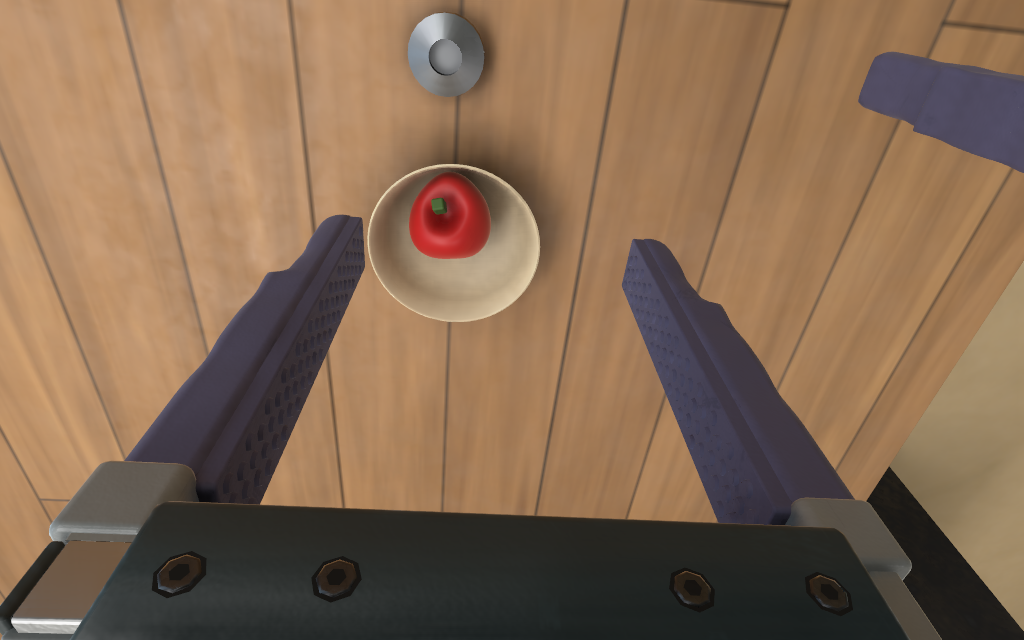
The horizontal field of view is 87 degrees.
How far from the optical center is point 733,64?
0.45 m

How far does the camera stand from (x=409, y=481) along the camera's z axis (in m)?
0.71

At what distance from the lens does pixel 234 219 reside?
510mm

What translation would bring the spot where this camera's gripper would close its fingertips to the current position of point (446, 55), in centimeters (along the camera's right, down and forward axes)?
(-4.7, -18.7, 25.8)

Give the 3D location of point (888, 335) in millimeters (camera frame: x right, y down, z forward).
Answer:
(421, 17, 605)

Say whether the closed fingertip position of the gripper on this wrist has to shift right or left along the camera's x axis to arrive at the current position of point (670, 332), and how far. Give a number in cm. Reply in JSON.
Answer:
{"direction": "right", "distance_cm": 4.2}

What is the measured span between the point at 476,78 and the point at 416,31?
0.183 feet

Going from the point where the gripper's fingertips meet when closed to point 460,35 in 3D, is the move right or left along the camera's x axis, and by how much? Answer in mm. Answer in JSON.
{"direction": "left", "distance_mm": 35}

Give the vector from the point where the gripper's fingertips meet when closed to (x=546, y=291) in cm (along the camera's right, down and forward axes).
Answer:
(4.0, -0.9, 39.5)

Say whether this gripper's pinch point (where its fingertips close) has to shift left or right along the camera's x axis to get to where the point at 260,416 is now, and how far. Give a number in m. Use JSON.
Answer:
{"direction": "left", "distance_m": 0.037}

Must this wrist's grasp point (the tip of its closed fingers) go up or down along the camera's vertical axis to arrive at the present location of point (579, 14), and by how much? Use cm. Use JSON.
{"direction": "up", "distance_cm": 22.1}

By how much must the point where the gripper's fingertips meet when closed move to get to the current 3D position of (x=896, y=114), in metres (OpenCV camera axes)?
(0.127, -0.045, 0.006)

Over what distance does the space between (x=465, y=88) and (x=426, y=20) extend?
0.06 meters

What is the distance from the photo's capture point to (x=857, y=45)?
44.7cm

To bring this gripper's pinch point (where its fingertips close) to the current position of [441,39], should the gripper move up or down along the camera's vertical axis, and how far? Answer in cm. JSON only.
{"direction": "up", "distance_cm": 19.6}

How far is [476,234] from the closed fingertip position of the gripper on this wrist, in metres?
0.29

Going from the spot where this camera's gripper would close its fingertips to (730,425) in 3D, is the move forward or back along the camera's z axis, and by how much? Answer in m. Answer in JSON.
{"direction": "back", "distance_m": 0.070}

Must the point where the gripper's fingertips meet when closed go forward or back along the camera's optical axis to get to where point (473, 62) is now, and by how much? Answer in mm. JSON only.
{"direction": "forward", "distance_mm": 258}

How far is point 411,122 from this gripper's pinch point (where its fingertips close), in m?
0.35

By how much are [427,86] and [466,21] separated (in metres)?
0.06
